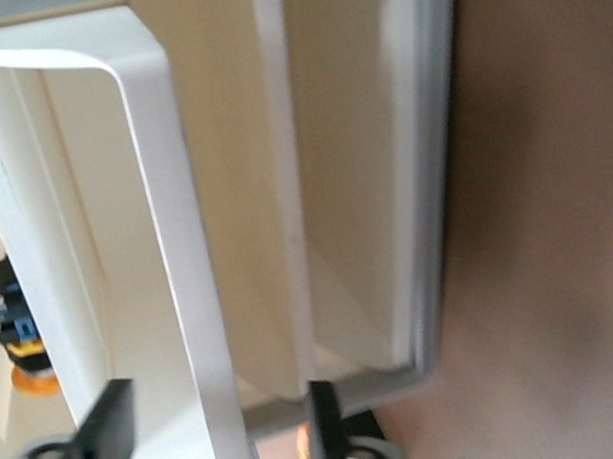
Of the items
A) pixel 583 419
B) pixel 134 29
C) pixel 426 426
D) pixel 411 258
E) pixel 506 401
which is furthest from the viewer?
pixel 426 426

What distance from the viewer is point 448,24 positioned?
10.66 inches

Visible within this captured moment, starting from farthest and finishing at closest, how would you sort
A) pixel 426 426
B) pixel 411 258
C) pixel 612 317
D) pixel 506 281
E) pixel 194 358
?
pixel 426 426 → pixel 411 258 → pixel 506 281 → pixel 612 317 → pixel 194 358

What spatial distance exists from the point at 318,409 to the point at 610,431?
163 millimetres

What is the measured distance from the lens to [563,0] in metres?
0.215

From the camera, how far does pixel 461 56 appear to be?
0.278m

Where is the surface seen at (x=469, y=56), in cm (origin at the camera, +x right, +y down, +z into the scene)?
(7.8, -8.3, 27.2)

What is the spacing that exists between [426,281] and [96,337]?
201 millimetres

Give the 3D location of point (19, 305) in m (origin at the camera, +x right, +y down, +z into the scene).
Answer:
(-0.163, 0.044, 0.300)

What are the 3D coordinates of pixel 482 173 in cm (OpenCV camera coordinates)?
(8.7, -2.8, 28.4)

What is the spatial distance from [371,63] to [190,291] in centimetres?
19.1

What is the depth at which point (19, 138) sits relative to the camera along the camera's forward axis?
241mm

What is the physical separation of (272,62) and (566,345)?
0.598ft

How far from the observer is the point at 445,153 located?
0.309 m

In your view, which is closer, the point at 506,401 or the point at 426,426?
the point at 506,401

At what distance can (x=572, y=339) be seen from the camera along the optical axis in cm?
25.3

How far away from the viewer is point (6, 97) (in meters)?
0.233

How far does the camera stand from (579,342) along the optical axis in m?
0.249

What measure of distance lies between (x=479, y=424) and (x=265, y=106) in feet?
0.748

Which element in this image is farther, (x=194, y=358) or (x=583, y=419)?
(x=583, y=419)

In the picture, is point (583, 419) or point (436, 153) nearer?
point (583, 419)

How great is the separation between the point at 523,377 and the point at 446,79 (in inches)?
6.12

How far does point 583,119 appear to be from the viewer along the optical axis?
0.219 meters
